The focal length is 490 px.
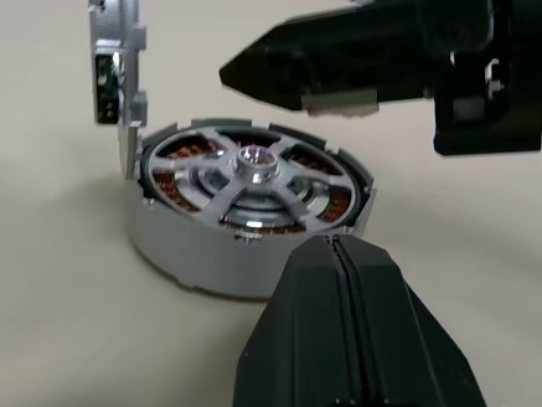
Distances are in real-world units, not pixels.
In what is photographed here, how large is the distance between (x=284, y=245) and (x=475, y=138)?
0.210ft

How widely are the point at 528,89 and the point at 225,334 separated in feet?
0.355

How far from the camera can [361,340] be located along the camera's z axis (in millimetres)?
62

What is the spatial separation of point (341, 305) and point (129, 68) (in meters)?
0.100

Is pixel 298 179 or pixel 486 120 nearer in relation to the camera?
pixel 486 120

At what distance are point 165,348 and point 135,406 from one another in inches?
0.82

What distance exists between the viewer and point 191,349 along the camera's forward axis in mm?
143

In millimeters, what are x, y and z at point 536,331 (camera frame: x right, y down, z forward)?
(95, 46, 169)

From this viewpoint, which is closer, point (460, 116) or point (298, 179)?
point (460, 116)

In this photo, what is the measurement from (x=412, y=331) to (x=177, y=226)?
4.07 inches

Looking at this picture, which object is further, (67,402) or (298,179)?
(298,179)

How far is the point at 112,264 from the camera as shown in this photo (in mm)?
170

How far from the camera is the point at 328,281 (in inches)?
2.85

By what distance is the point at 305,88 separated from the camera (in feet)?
0.509

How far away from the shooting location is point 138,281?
164 mm

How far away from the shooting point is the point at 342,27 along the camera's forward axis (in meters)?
0.137

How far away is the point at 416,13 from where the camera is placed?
0.385 feet

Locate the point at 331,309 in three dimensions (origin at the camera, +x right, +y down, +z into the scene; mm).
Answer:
(8, 15, 67)

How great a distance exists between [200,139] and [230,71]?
3.6 centimetres

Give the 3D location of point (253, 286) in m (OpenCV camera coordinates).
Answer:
(-0.005, 0.027, 0.160)

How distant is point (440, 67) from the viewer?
125 millimetres
